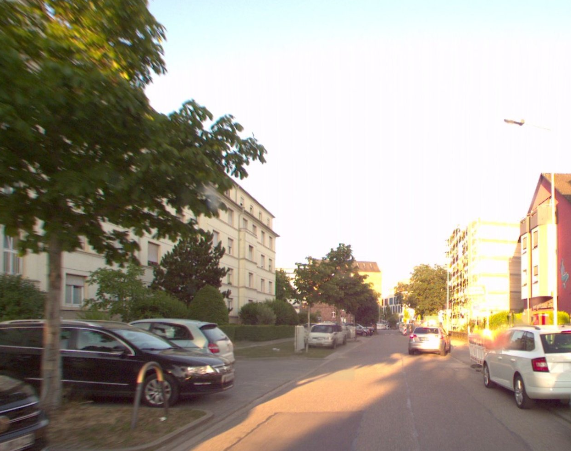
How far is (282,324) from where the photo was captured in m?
44.8

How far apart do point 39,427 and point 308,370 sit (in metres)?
10.3

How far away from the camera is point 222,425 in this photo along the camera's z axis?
662cm

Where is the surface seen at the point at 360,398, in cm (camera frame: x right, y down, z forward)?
(141, 324, 810)

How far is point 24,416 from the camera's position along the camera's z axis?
4.41 m

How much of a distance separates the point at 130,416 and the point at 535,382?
6305 millimetres

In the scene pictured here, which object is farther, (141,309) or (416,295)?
(416,295)

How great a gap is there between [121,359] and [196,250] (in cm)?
2306

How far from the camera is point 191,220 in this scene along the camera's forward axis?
8715mm

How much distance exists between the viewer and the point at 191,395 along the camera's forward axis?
7.98m

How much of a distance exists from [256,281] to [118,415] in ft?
153

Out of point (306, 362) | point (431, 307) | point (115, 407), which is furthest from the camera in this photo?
point (431, 307)

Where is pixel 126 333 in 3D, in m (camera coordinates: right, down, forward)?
(-2.88, 2.04, 8.96)

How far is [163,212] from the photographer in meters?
8.14

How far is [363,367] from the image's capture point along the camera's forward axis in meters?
14.0

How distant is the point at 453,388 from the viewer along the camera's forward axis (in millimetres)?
8821

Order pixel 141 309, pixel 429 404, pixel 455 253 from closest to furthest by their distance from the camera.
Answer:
pixel 429 404
pixel 141 309
pixel 455 253

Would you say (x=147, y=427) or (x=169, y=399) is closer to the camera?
(x=147, y=427)

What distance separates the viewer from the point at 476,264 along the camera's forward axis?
4690 cm

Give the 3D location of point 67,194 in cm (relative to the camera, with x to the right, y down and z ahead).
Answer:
(-263, -30, 655)

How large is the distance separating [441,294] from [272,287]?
937 inches

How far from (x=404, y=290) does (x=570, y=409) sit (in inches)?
2492

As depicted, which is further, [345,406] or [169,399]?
[169,399]
